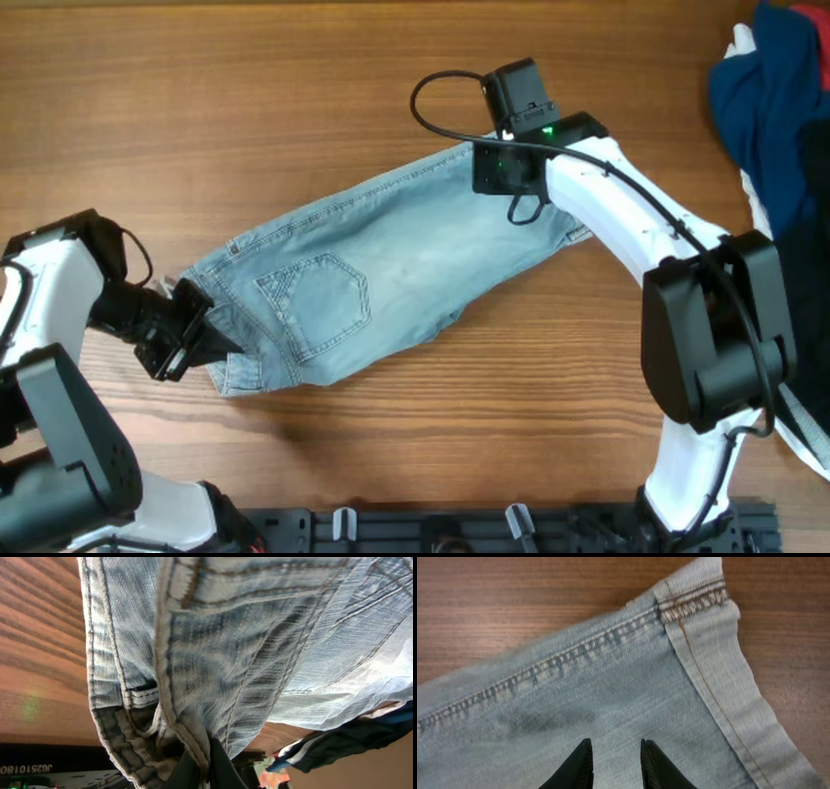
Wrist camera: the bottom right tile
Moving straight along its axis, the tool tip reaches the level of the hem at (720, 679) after 56 millimeters.
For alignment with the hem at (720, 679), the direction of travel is right.
